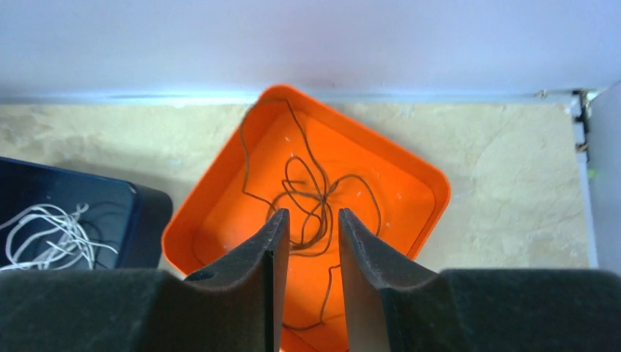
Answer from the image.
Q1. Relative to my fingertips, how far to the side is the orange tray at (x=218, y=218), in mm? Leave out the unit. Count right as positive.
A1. -97

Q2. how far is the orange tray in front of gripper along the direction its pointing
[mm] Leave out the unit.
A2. 90

